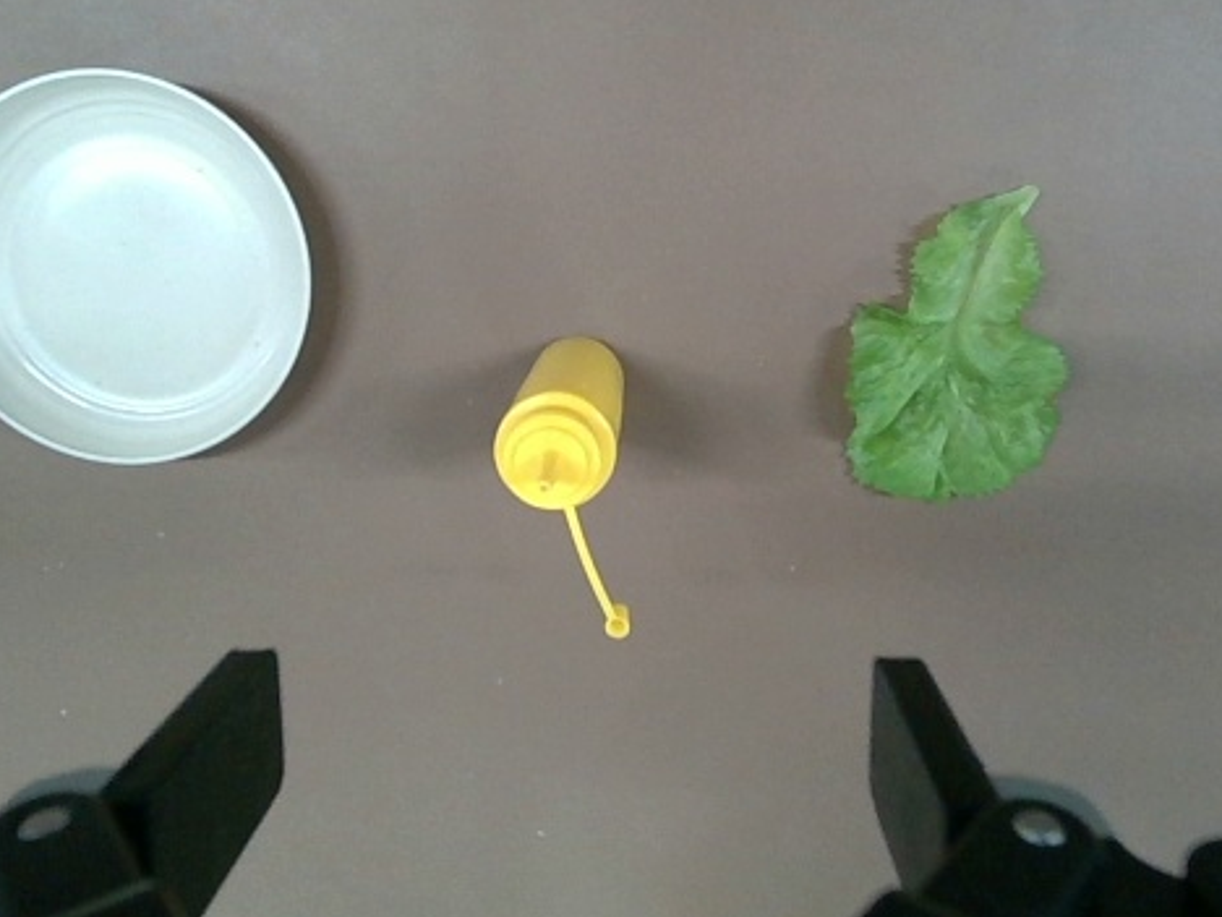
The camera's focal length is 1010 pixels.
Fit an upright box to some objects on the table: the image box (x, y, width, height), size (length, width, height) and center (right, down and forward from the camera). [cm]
1. yellow squeeze bottle: [494, 337, 138, 303], [9.3, 4.5, 15.6], [-1.4, -0.2, 46.4] cm
2. green lettuce leaf: [846, 185, 222, 317], [15.4, 10.6, 2.9], [17.2, -5.2, 50.5] cm

